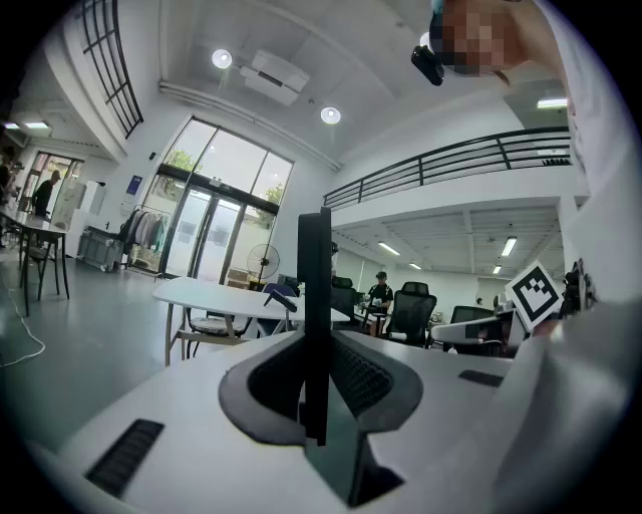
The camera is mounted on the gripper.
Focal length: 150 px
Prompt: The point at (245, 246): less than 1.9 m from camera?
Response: nope

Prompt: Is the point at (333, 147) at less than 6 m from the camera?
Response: yep

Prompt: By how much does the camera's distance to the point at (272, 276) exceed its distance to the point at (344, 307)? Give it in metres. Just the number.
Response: 1.91

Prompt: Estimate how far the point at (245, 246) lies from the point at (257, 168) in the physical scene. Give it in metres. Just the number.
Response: 2.36

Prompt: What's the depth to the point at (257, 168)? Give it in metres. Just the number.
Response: 3.94

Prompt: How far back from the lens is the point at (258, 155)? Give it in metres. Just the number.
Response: 3.95

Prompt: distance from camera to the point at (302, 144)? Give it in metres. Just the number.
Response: 3.96

